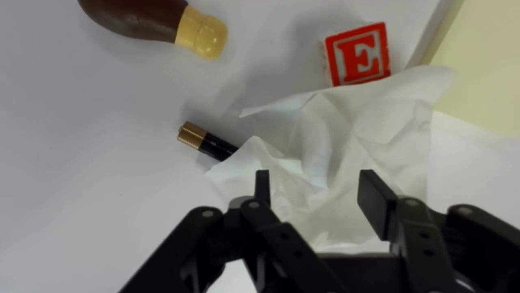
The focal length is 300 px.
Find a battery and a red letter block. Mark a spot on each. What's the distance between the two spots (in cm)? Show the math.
Battery: pixel (207, 141), depth ≈ 19.4 cm
Red letter block: pixel (358, 54), depth ≈ 15.0 cm
Difference in the image plane ≈ 9.4 cm
Depth difference = 19.4 - 15.0 = 4.4 cm
Total distance = sqrt(difference in the image plane^2 + depth difference^2) = sqrt(9.4^2 + 4.4^2) = 10.4 cm
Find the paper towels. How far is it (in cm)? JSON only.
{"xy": [341, 146], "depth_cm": 17.0}
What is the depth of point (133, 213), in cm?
23.2
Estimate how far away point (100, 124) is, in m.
0.202
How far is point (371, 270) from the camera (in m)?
0.090
